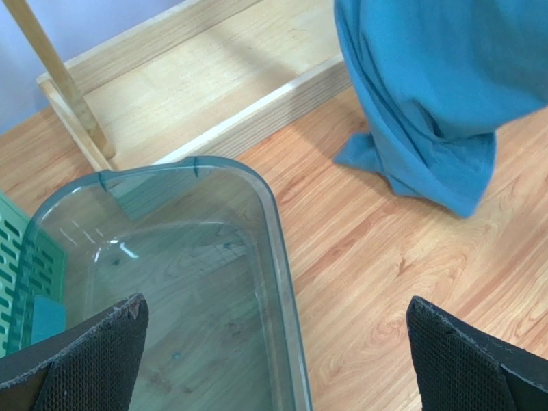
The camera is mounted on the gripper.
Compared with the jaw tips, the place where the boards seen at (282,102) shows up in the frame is higher.
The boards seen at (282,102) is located 44.3 centimetres from the end effector's fingertips.
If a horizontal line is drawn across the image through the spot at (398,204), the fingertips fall below it.
